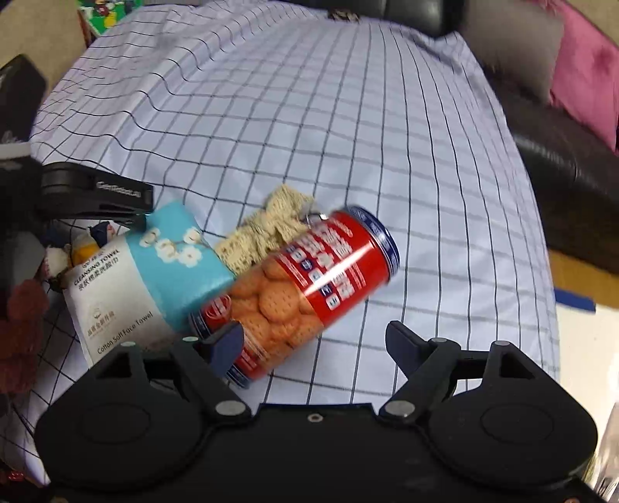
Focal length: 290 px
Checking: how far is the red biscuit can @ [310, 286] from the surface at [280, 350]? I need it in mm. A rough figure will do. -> The 3D distance between the red biscuit can @ [310, 286] and the surface at [280, 350] comes to 47 mm.
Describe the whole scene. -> A red can with round biscuits pictured on it, a blue and white pack of cotton towels and a beige lacy-looking item rest on a white cloth with a dark grid pattern. Black gripper parts fill the bottom and left edges of the view. Dark seating with cushions is visible in the background.
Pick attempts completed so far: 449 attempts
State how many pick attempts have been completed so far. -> So far, 449 pick attempts have been completed.
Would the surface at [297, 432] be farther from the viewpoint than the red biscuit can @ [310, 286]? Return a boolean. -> false
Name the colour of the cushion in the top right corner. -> The cushion in the top right corner is pink.
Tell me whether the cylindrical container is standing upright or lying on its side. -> The cylindrical container is lying on its side.
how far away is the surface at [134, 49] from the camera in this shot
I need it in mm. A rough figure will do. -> The distance from the camera to the surface at [134, 49] is 417 mm.
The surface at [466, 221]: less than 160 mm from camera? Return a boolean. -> false
